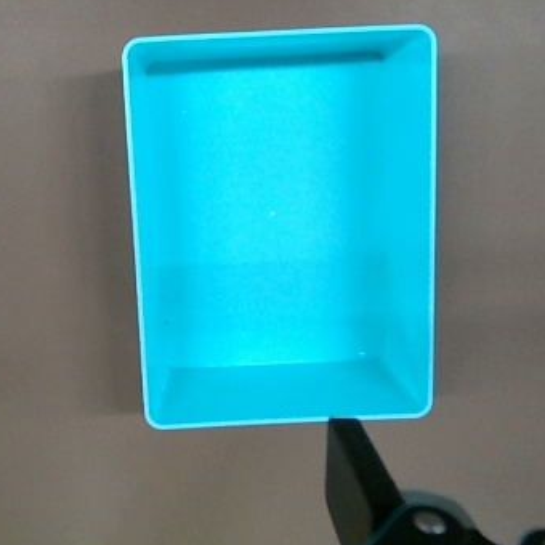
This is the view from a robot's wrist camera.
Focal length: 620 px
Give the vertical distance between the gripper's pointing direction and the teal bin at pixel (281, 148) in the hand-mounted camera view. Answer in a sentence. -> In the end effector frame, the vertical misalignment between the approach axis and the teal bin at pixel (281, 148) is 62 mm up.
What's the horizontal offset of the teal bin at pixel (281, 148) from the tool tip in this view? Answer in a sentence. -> Compared with the fingertips, the teal bin at pixel (281, 148) sits off to the side by 97 mm to the right.
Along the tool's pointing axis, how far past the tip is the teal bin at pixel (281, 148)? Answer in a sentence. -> Along where the gripper points, the separation between its tips and the teal bin at pixel (281, 148) is 419 mm.
